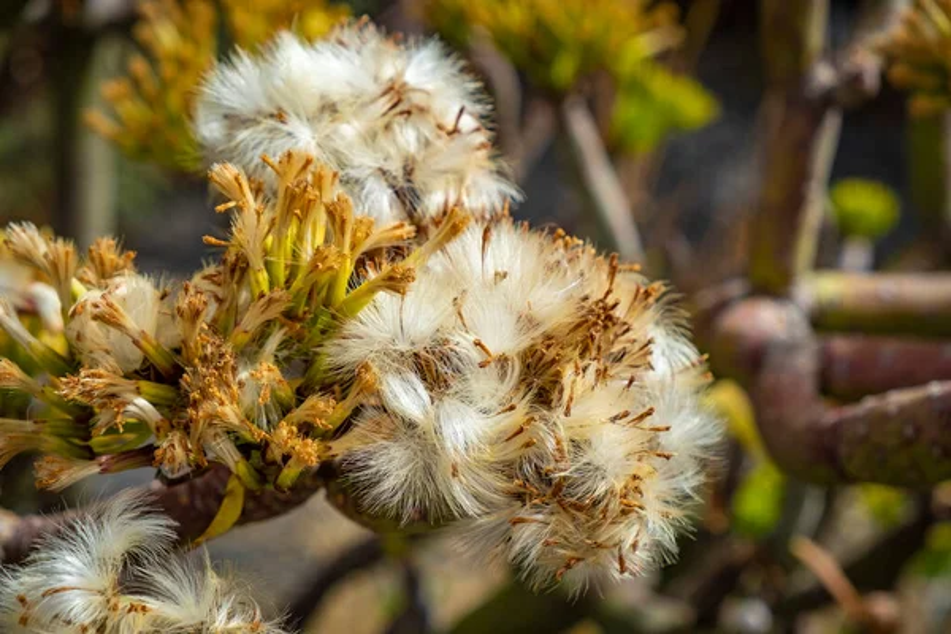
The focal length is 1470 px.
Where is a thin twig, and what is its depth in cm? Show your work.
Position in the image: (601, 178)
Edge pixels: (568, 99), (636, 260)
Size in the image = sqrt((636 - 568)**2 + (260 - 99)**2) = 175 px
Physical size ~ 4.6 cm
Depth = focal length * physical size / size in the image = 1470 * 4.6 / 175 = 38.6 cm
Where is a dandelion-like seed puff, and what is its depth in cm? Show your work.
Position in the image: (530, 408)
Edge pixels: (365, 309), (691, 500)
Size in the image = sqrt((691 - 365)**2 + (500 - 309)**2) = 378 px
Physical size ~ 6.0 cm
Depth = focal length * physical size / size in the image = 1470 * 6.0 / 378 = 23.3 cm
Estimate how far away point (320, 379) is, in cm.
23.3
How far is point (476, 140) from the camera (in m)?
0.256
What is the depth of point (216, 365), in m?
0.228
